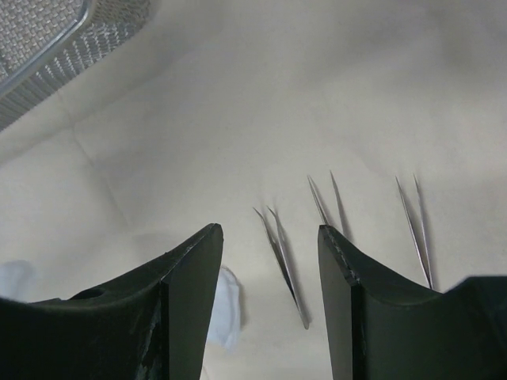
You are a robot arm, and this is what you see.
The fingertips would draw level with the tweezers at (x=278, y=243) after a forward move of 7cm.
